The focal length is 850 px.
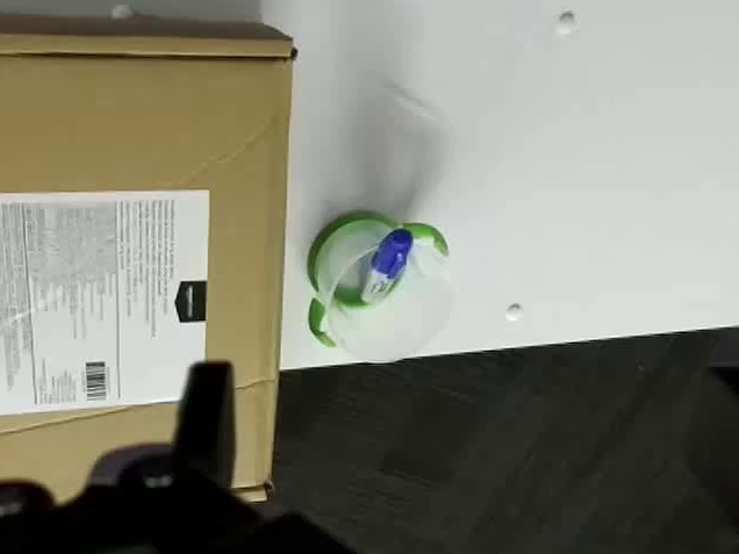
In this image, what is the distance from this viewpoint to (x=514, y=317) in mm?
700

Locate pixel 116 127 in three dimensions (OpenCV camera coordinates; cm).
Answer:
(-13.4, -7.9, 44.4)

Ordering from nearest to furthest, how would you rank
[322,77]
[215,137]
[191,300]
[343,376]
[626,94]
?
[215,137] < [191,300] < [322,77] < [626,94] < [343,376]

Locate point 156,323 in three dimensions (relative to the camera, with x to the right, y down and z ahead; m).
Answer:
(-0.127, 0.028, 0.500)

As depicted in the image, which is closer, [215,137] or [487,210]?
[215,137]

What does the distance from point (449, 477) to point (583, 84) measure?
44.04 inches

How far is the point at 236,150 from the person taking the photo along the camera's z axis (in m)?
0.47

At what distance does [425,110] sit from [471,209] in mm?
88

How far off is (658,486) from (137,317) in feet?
5.17

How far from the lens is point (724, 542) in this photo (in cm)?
198.7

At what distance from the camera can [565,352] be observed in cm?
156.7

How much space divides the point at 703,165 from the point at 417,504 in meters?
1.08

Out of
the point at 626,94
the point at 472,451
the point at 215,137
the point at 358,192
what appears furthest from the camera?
the point at 472,451

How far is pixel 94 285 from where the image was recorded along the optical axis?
18.78 inches

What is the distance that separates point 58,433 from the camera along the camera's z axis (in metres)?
0.51

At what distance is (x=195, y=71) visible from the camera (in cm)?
44.7

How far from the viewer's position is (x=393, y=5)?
0.56 meters

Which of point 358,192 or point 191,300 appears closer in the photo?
point 191,300

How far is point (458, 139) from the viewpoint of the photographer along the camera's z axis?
24.22 inches

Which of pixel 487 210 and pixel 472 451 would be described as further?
pixel 472 451

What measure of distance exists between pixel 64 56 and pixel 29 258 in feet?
0.37

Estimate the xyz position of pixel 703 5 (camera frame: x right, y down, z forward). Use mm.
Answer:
(237, -193, 634)

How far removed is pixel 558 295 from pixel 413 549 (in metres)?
1.10
